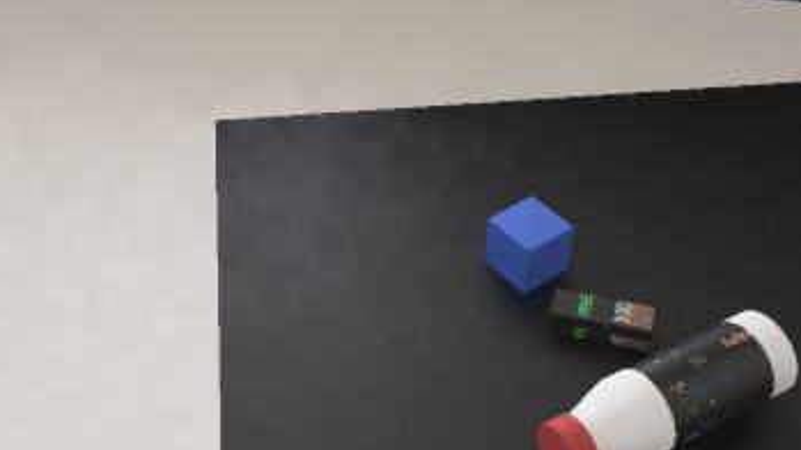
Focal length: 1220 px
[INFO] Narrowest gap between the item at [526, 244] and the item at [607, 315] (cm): 1.6
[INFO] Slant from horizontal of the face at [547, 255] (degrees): 89
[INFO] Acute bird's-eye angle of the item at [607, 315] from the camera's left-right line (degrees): 15
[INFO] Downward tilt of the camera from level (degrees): 42
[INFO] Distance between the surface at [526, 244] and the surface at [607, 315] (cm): 5.6
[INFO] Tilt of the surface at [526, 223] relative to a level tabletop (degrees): 0
